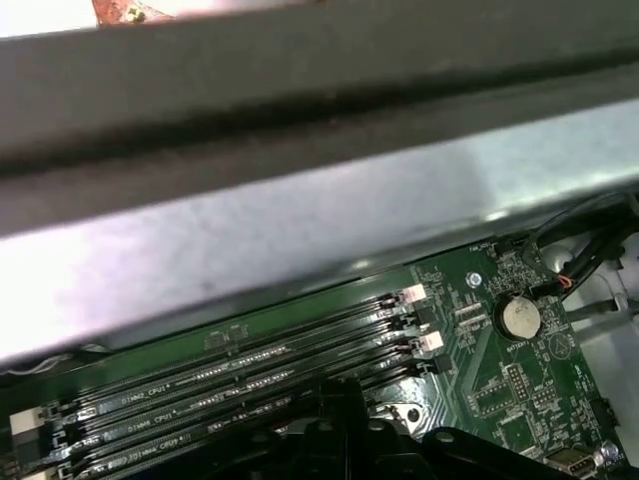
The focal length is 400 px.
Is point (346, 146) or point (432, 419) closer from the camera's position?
point (346, 146)

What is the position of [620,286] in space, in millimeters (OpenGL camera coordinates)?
(175, -24, -227)

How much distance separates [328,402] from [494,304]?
10.7 cm

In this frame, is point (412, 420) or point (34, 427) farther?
point (412, 420)

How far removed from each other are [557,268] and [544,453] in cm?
9.6

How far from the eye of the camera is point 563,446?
0.595 ft

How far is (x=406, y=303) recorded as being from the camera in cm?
16.7

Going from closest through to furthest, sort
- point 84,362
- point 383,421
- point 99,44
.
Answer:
point 99,44
point 383,421
point 84,362

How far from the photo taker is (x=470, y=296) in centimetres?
19.1

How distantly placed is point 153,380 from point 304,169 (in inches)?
6.03

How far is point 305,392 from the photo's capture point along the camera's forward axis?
0.536ft

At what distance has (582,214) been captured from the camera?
0.235 metres

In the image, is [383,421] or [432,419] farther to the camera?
[432,419]

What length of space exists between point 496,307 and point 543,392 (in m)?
0.045

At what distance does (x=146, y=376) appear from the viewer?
0.504 feet

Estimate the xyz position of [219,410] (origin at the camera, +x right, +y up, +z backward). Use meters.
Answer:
(-0.039, -0.066, -0.156)

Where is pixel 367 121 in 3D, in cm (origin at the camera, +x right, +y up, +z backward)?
(0.4, 0.9, -2.8)

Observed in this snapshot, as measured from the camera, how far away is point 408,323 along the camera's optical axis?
0.556ft

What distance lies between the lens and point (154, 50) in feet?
0.081

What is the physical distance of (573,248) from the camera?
22.6 centimetres

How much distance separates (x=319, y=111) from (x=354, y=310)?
0.153 meters

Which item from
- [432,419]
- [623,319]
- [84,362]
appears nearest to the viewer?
[84,362]

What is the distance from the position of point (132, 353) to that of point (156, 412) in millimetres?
25
